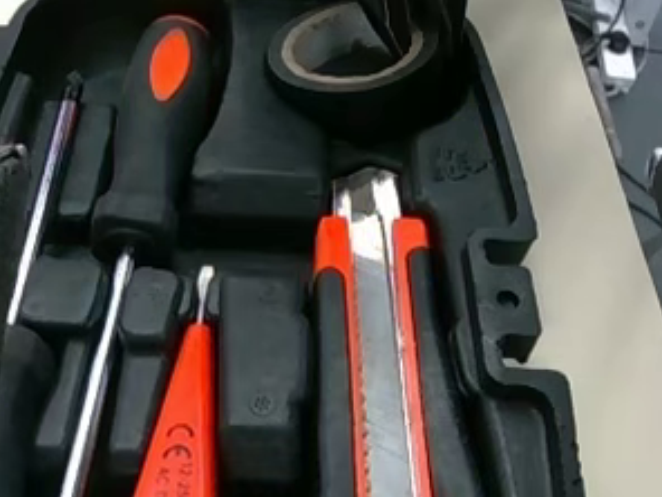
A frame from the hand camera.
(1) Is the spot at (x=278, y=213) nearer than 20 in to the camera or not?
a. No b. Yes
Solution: b.
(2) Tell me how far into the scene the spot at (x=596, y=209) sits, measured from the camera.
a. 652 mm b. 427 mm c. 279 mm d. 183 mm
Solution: c.
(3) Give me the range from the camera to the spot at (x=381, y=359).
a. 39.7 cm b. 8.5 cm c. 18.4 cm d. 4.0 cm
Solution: c.
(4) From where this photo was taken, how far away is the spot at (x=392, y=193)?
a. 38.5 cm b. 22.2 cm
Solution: b.
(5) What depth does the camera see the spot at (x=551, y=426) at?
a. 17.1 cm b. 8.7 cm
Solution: a.
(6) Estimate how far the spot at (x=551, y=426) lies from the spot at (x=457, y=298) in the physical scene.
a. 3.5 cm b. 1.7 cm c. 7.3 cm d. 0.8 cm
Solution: a.
